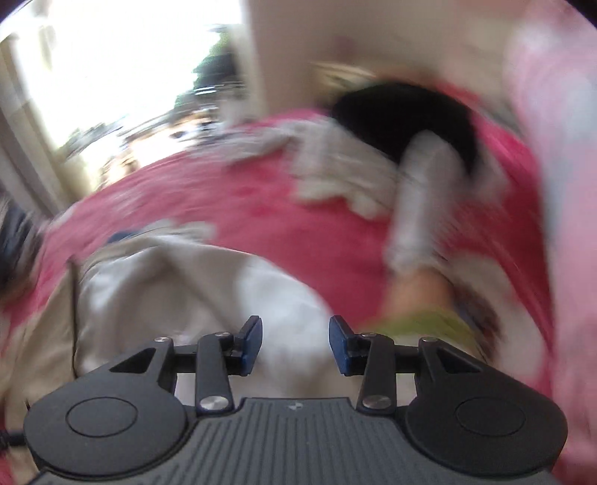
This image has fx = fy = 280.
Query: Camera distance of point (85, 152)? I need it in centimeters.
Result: Somewhere near 161.8 cm.
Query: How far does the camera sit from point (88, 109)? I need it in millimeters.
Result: 1595 mm, roughly.
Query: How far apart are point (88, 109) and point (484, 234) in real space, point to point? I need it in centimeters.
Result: Approximately 271.2 cm.
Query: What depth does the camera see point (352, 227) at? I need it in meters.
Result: Roughly 0.452 m from the viewpoint.
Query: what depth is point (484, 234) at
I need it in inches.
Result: Estimated at 15.3 in.
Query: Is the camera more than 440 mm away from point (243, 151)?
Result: Yep
